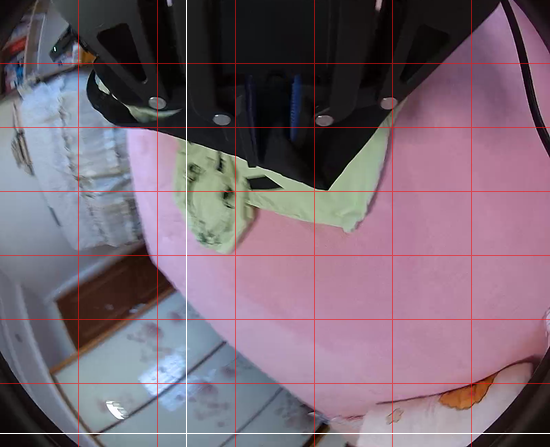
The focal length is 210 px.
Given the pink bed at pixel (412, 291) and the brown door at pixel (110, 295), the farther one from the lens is the brown door.
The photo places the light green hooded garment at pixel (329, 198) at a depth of 12.6 inches.
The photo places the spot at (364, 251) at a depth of 13.0 inches.
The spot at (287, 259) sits 18.1 inches from the camera.
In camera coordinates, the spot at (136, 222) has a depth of 64.7 inches.
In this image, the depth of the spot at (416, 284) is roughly 11.2 inches.
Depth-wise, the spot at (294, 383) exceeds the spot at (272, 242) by 16.4 inches.
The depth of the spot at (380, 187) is 10.6 inches.
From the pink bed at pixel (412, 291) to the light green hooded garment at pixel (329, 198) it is 8.8 inches.
